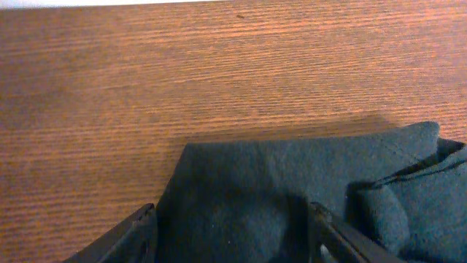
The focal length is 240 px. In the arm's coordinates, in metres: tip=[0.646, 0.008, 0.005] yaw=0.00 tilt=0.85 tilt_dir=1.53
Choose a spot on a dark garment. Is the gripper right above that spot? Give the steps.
Dark garment: pixel (387, 178)
Where the gripper would land: (232, 215)
Error right in the image ≈ 0.065 m
Error up in the image ≈ 0.016 m
Image right, in the arm's axes = (cos(yaw), sin(yaw)) = (cos(0.00), sin(0.00)) = (1.000, 0.000)
Image up, in the arm's axes = (-sin(yaw), cos(yaw)) = (0.000, 1.000)
Move = error right × image right + error up × image up = 0.065 × (1.000, 0.000) + 0.016 × (0.000, 1.000) = (0.065, 0.016) m
Goal = tip + move = (0.646, 0.008) + (0.065, 0.016) = (0.711, 0.024) m
Distance to move = √(0.065² + 0.016²) = 0.067 m
Lined up (within 0.02 m)? 0.067 ≥ 0.02, so no
